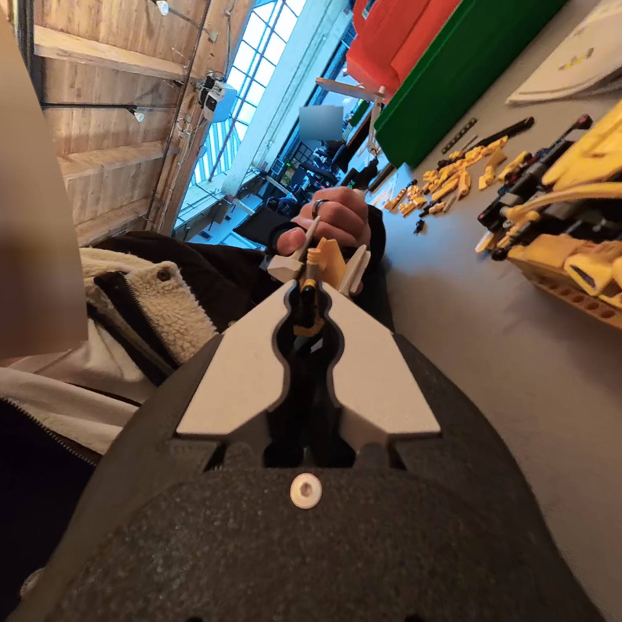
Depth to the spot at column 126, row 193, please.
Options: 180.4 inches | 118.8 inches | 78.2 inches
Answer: 180.4 inches
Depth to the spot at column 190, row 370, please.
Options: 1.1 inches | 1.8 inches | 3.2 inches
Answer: 3.2 inches
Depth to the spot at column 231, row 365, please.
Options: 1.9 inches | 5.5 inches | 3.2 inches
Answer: 3.2 inches
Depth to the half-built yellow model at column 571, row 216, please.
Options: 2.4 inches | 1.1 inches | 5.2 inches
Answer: 5.2 inches
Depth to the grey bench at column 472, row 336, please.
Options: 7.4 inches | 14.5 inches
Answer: 7.4 inches
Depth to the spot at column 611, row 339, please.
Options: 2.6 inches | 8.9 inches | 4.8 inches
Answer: 4.8 inches
